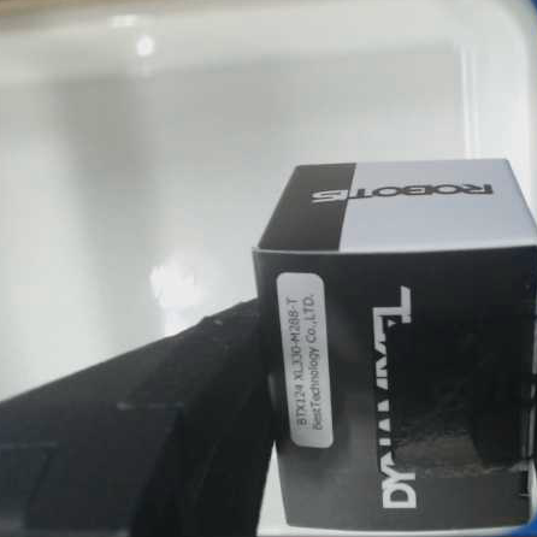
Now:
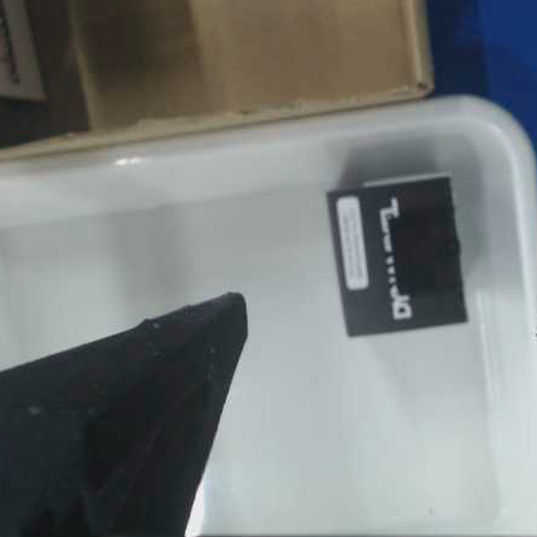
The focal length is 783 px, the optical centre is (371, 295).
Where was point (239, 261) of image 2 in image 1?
[205, 146]
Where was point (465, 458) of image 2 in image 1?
hidden
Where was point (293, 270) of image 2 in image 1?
[266, 159]
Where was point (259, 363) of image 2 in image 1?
[227, 257]
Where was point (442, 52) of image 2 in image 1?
out of view
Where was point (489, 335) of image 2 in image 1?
hidden
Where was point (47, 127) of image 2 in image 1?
out of view
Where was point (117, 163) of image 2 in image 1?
[58, 31]
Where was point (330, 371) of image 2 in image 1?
hidden
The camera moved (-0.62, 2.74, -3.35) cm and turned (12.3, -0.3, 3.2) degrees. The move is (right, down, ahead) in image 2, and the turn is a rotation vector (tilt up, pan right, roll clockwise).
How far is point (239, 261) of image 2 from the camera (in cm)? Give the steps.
In image 1: (205, 146)
Lens distortion: small
With the camera's turn undone = (205, 146) rotated by (-12.3, 0.3, -3.2) degrees = (209, 325)
Parallax in y = 325 - 261 = 64 px
Pixels from centre = 325 - 295 = 30 px
Depth = (focal length * move down - pixels from centre * move ahead) / parallax = (783 * 2.74 - 30 * (-3.35)) / 64 = (2145.42 - (-100.5)) / 64 = 2245.92 / 64 = 35.1 cm
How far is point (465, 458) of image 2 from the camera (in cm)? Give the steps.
In image 1: hidden, so can't triangulate
Depth by eye ~ 36.6 cm
